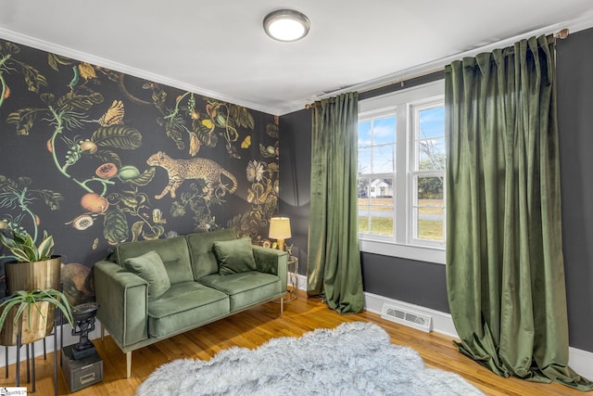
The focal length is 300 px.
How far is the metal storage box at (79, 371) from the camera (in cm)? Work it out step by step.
Edge pixels: (72, 344), (72, 392)
Physical size ≈ 33.3 cm
Size in pixels = 392 − 344 = 48 px
Depth = focal length × physical size ÷ size in pixels = 300 × 33.3 ÷ 48 = 208.1 cm
